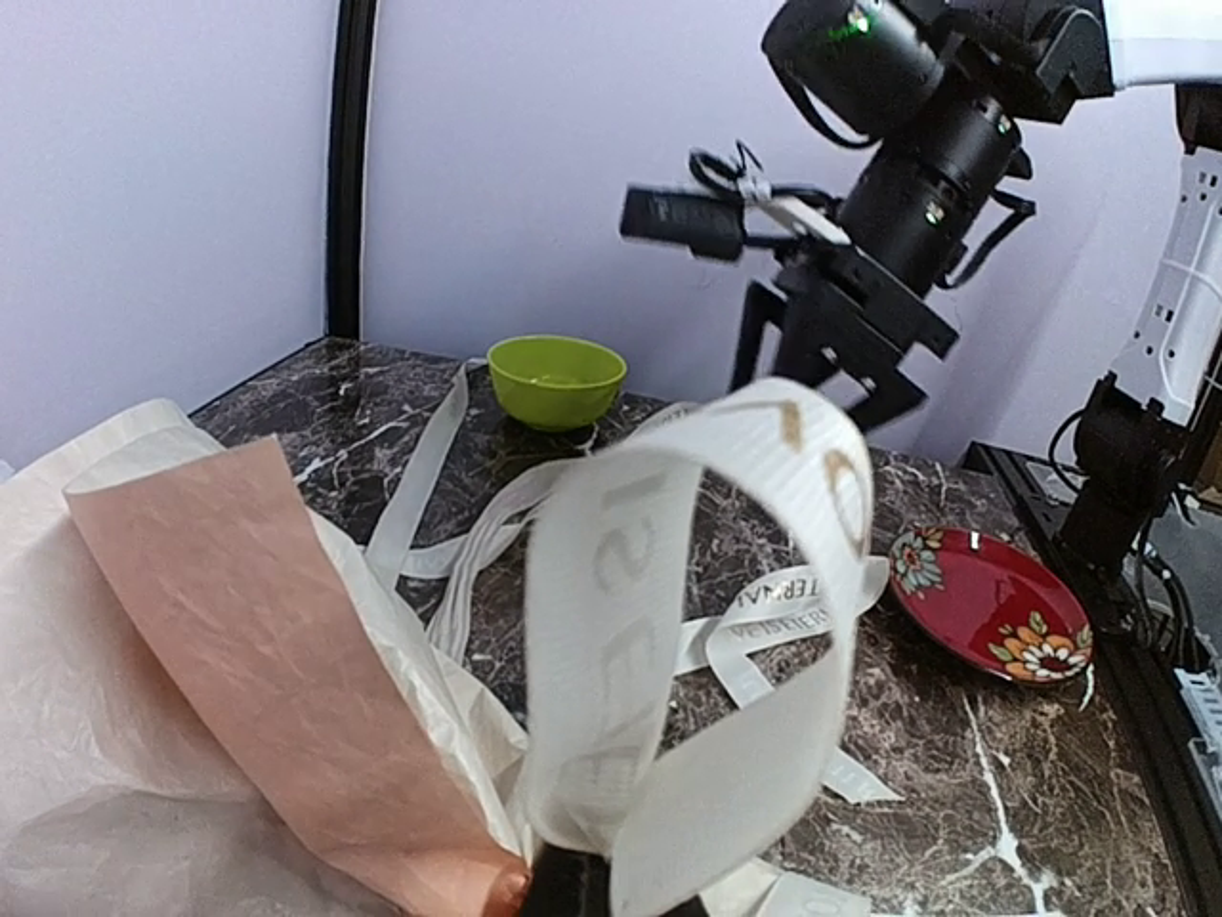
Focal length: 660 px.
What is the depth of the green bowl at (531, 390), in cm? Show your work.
Actual size ≈ 9.8 cm
Edges: (493, 383), (621, 383)
Apparent size = 621 - 493 = 128 px
Depth = focal length * actual size / apparent size = 660 * 9.8 / 128 = 50.5 cm
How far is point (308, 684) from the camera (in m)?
0.11
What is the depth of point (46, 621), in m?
0.12
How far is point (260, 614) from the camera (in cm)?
10.0
